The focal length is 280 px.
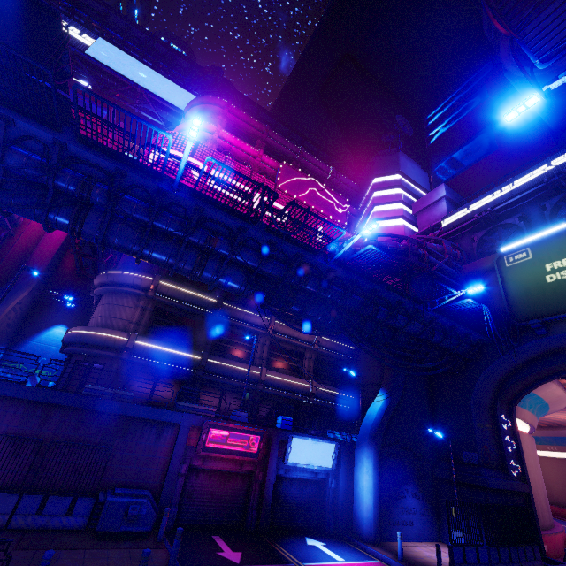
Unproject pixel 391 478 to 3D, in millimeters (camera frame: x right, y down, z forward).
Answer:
(6753, 12211, 17641)

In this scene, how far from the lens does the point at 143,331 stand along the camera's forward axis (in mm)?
20453

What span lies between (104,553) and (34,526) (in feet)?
10.8

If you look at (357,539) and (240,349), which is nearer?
(357,539)

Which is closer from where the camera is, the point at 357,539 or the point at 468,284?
the point at 357,539

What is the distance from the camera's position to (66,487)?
1177cm

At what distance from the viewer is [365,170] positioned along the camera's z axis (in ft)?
131

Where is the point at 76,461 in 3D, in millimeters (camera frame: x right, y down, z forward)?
(-8648, 7463, 11852)

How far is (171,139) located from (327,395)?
2324 cm

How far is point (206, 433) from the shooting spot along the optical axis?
14602mm

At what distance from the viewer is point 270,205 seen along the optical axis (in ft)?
33.8

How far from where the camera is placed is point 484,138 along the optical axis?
37.7 metres

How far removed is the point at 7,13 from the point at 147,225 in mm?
11783

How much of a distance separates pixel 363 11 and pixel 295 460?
64.8 meters

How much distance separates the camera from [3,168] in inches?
392

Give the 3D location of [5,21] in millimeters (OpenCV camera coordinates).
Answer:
(-12713, -11983, 12977)

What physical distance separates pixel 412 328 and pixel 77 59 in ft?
150

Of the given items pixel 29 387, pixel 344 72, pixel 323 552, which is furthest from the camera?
pixel 344 72

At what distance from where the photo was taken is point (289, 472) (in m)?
17.0

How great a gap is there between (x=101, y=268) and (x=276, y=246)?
23.6 m

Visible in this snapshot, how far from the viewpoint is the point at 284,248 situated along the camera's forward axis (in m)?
13.4

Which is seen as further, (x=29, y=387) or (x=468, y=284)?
(x=468, y=284)

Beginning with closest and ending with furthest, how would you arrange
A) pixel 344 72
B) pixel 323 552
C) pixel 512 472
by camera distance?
pixel 323 552
pixel 512 472
pixel 344 72
